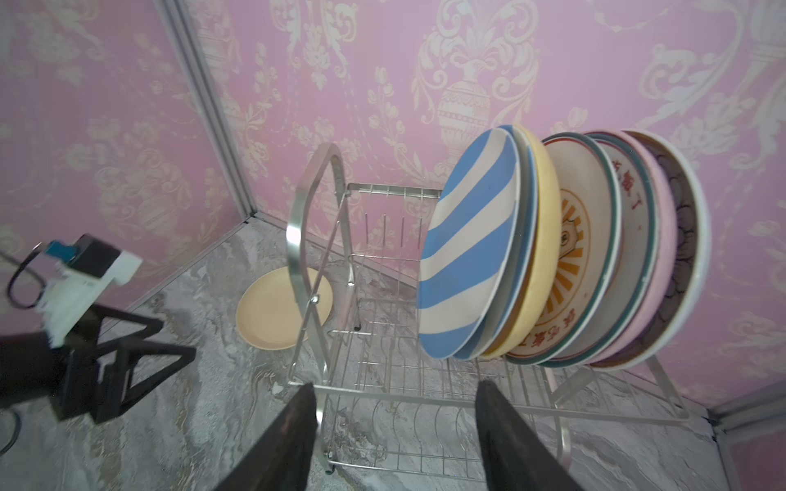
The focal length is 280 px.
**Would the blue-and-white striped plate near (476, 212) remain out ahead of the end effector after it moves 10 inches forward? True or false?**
false

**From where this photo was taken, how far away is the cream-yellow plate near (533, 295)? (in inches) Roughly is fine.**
7

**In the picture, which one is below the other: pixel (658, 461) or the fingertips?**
pixel (658, 461)

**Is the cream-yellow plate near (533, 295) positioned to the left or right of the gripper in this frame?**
right

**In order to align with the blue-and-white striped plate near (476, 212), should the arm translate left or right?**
right

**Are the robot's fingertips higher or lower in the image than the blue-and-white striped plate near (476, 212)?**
lower

